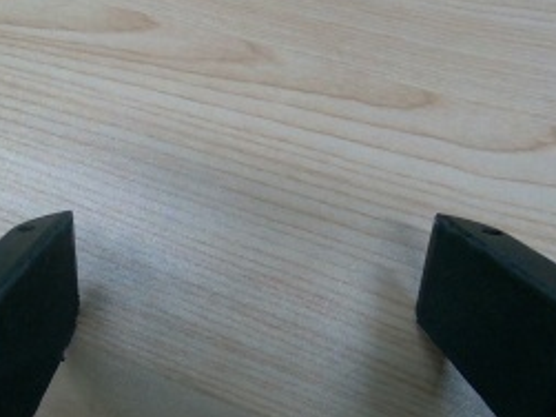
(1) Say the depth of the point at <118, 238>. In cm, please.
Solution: ~10.7 centimetres
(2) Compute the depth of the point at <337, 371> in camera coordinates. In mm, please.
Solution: ~99 millimetres
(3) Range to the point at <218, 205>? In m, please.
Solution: ~0.115 metres
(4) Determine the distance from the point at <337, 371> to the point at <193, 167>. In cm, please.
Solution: ~5.8 centimetres
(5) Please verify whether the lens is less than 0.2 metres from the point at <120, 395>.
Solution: Yes
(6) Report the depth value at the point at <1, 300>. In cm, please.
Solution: ~5.7 centimetres
